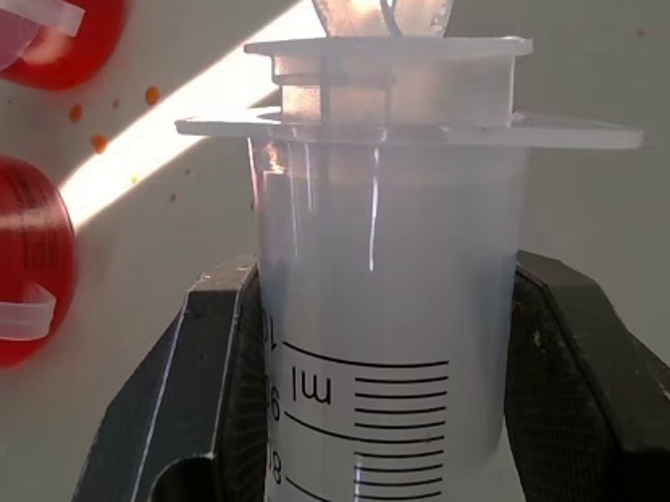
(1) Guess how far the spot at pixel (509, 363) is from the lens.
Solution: 9.1 centimetres
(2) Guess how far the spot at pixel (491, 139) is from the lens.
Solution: 7.5 centimetres
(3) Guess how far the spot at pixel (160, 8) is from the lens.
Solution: 22.7 centimetres
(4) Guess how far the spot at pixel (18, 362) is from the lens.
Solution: 24.9 centimetres
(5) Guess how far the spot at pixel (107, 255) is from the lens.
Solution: 23.6 centimetres
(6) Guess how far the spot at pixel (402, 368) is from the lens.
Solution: 7.9 centimetres
